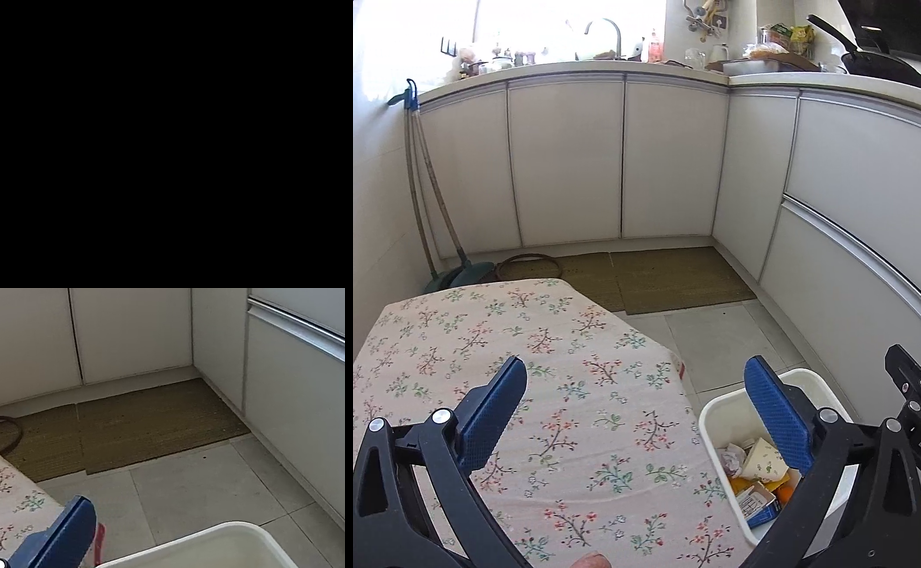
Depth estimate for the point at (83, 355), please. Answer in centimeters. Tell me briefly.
About 103 centimeters from the camera.
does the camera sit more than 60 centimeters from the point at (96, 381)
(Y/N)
Y
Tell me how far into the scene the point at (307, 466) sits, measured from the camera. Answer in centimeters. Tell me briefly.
Approximately 62 centimeters.
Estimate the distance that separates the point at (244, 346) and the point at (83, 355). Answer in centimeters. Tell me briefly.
Straight line: 55 centimeters.
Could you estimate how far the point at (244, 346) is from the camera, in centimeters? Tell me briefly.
Approximately 75 centimeters.
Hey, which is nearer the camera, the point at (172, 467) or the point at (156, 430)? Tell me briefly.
That would be the point at (172, 467).
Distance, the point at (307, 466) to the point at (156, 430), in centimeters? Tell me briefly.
Roughly 50 centimeters.
